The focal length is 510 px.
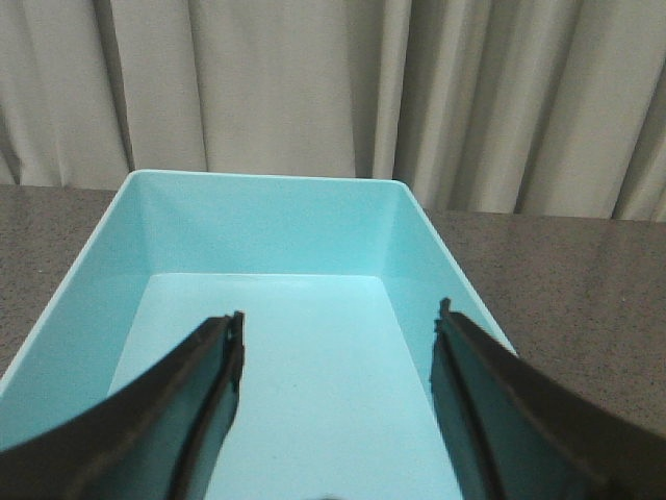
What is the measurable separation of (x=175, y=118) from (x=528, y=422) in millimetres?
573

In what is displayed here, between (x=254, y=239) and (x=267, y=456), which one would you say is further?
(x=254, y=239)

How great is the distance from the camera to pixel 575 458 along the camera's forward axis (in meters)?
0.062

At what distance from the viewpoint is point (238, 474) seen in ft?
0.983

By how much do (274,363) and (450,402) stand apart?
29.6 centimetres

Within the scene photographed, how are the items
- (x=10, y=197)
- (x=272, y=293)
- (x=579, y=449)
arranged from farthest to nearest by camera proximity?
(x=10, y=197) > (x=272, y=293) > (x=579, y=449)

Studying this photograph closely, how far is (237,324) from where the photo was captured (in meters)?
0.116

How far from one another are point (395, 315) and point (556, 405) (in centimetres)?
37.6

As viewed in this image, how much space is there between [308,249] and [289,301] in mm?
55

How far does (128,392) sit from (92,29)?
0.561m

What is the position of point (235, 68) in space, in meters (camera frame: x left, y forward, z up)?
(0.113, 0.589, 0.182)

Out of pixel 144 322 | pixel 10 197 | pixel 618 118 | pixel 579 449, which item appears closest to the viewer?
pixel 579 449

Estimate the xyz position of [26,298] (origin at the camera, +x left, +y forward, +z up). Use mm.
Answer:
(257, 430, -60)

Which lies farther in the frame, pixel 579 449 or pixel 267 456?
pixel 267 456

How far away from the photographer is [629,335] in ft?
1.508

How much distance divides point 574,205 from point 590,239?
0.080 m

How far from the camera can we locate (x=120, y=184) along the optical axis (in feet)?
2.065

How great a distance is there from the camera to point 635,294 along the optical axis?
1.724 feet

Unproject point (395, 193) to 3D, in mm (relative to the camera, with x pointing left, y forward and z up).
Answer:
(-57, 464, 31)

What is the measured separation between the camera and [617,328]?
468mm

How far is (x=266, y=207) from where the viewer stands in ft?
1.496

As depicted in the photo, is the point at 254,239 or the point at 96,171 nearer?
the point at 254,239

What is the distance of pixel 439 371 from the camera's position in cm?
11.1
